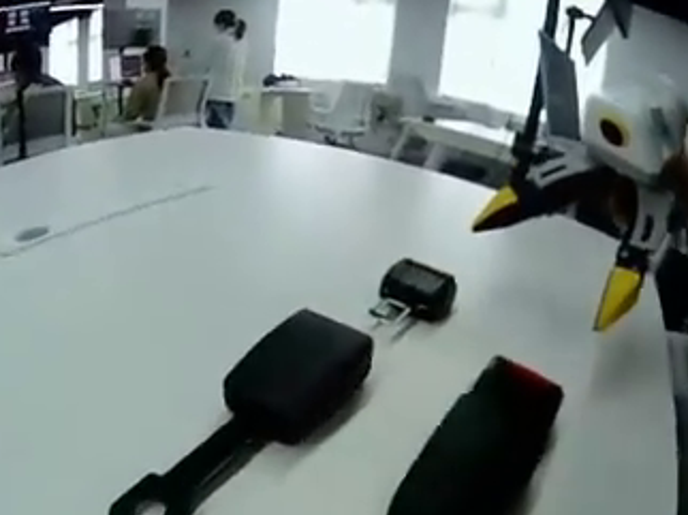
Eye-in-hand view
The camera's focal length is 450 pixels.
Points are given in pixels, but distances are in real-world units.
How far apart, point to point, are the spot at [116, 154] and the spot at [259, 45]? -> 473.9cm
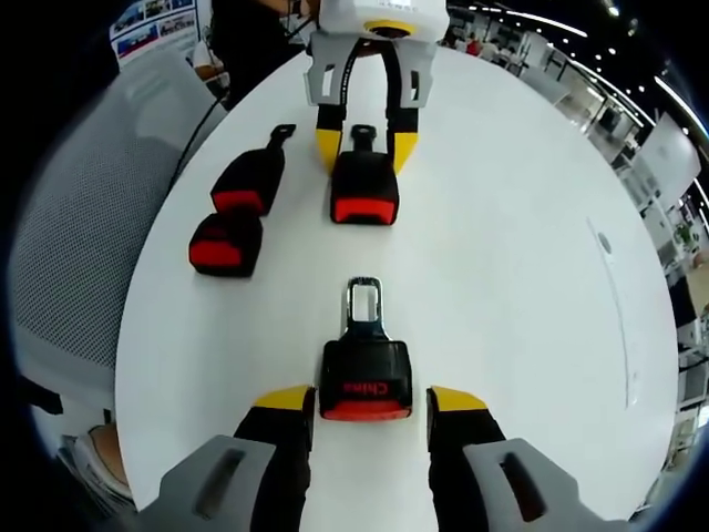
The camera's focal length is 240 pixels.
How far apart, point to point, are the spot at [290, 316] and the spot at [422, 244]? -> 11.6cm
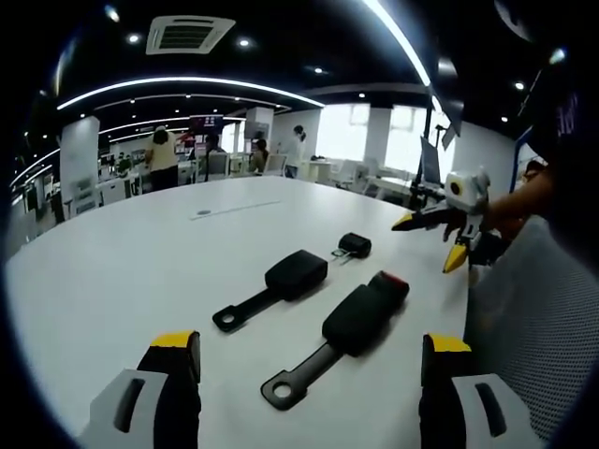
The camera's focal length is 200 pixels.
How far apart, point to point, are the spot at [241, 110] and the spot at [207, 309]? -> 680.9cm
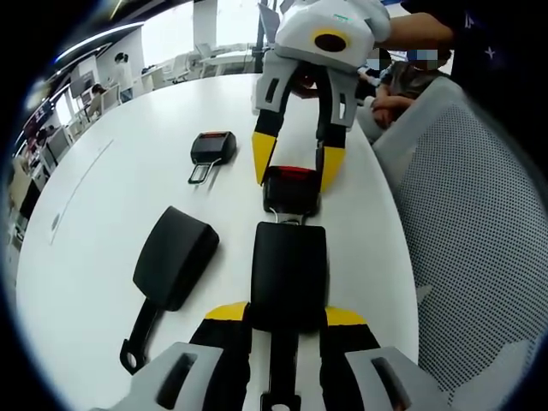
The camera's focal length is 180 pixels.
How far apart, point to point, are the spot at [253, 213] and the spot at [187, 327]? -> 12.0cm
